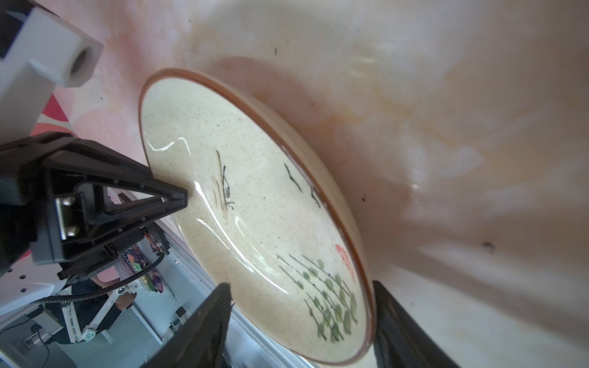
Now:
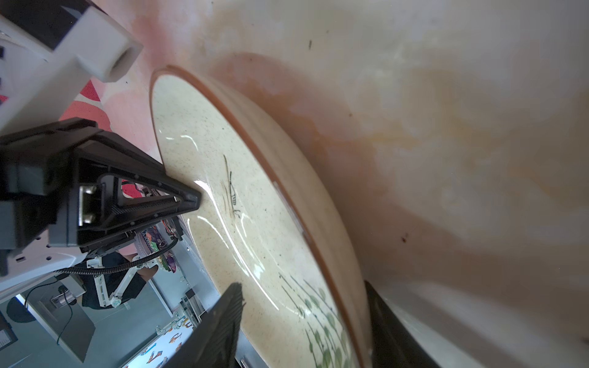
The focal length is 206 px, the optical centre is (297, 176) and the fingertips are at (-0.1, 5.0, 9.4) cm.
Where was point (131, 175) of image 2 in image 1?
[110, 180]
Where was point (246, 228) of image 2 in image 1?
[241, 217]
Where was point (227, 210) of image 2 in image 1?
[218, 204]
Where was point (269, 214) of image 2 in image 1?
[268, 202]
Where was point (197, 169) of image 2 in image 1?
[185, 166]
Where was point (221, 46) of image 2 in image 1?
[200, 57]
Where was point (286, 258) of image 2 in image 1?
[284, 239]
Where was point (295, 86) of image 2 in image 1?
[267, 85]
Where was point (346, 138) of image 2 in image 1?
[311, 123]
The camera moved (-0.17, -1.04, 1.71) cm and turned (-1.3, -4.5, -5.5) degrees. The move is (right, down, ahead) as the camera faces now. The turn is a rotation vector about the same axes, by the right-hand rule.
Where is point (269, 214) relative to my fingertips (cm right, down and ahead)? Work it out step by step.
In image 1: (268, 202)
Lens distortion: small
Without the rotation = (268, 202) rotated by (1.3, 4.5, 5.5) degrees = (282, 195)
Disparity in y = 195 − 214 = -19 px
Pixels from centre = 195 − 176 = 19 px
Depth = (focal length × move down − pixels from centre × move ahead) / disparity = (206 × (-1.04) − 19 × 1.71) / (-19) = (-214.24 − 32.49) / (-19) = -246.73 / (-19) = 13.0 cm
Right of the camera = (x − centre x) × depth / focal length = (269 − 297) × 13.0 / 206 = -1.8 cm
Down from the camera = (y − centre y) × depth / focal length = (214 − 176) × 13.0 / 206 = 2.4 cm
Offset = (right, down, depth) − fingertips = (-1.8, 2.4, 13.0) − (-0.1, 5.0, 9.4) = (-1.7, -2.6, 3.6) cm
Is that point where the fingertips would close? no
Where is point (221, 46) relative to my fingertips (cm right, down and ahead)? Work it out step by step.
In image 1: (200, 57)
Lens distortion: small
Without the rotation = (200, 57) rotated by (1.3, 4.5, 5.5) degrees = (230, 47)
Disparity in x = 230 − 221 = 9 px, too small to triangulate
Depth by eye ≈ 10.3 cm
Right of the camera ≈ -3.8 cm
Down from the camera ≈ -6.1 cm
Offset = (right, down, depth) − fingertips = (-3.8, -6.1, 10.3) − (-0.1, 5.0, 9.4) = (-3.7, -11.1, 0.9) cm
Is that point where the fingertips would close? no
